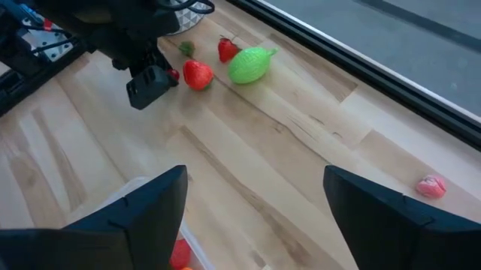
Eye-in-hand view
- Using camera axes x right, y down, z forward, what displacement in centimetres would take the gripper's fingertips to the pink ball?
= (20.1, 4.0, 15.7)
